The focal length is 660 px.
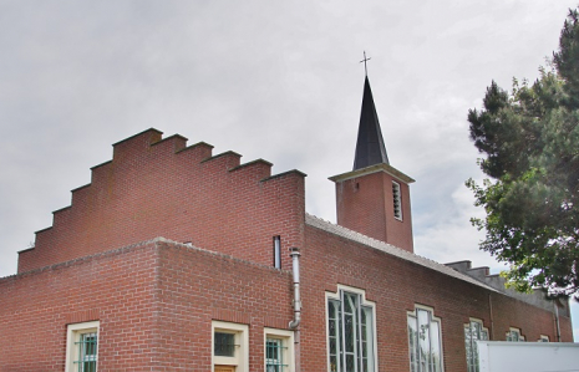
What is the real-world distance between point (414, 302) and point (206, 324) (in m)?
8.18

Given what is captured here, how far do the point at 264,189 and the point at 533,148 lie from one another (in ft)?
21.0

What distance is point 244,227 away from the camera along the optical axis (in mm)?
14725

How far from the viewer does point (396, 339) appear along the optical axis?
54.0 ft

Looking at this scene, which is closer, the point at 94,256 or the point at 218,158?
the point at 94,256

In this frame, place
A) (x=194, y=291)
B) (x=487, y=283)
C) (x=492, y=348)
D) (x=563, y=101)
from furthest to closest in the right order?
1. (x=487, y=283)
2. (x=563, y=101)
3. (x=194, y=291)
4. (x=492, y=348)

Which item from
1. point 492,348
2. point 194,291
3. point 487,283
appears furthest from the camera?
point 487,283

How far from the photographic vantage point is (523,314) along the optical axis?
25.5 meters

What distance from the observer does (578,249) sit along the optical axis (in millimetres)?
16199

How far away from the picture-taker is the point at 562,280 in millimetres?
17170

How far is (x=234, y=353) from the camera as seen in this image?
11.8 metres

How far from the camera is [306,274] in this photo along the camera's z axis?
13.8 meters

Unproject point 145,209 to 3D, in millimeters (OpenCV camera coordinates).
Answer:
(-3767, 620, 16991)

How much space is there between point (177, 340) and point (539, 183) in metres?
7.91

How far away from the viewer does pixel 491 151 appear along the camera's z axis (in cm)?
1685

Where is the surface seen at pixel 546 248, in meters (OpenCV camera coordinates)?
(6.22, 1.53, 16.15)

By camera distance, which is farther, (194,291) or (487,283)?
(487,283)

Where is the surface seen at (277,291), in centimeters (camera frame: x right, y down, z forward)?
(-25, 210, 1292)

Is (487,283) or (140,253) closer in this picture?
(140,253)

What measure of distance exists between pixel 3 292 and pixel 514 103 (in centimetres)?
1310

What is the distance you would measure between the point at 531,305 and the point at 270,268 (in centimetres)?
1711

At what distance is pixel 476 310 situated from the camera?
69.8 feet

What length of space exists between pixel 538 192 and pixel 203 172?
752 centimetres
